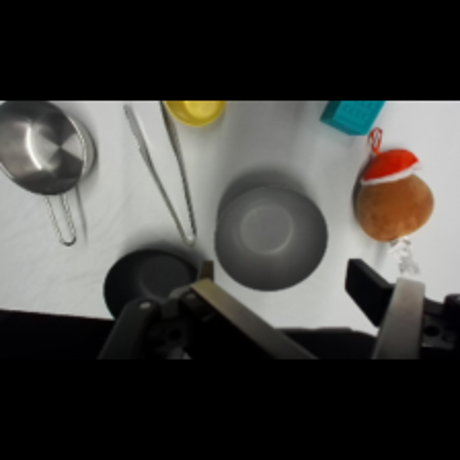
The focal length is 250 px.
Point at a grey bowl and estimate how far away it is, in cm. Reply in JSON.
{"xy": [270, 239], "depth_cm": 44.4}
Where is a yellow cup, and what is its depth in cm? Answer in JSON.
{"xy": [198, 113], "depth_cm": 37.6}
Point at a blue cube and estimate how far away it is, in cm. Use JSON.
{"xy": [350, 118], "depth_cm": 33.7}
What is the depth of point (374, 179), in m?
0.368
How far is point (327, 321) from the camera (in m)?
0.507
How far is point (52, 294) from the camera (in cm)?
48.1
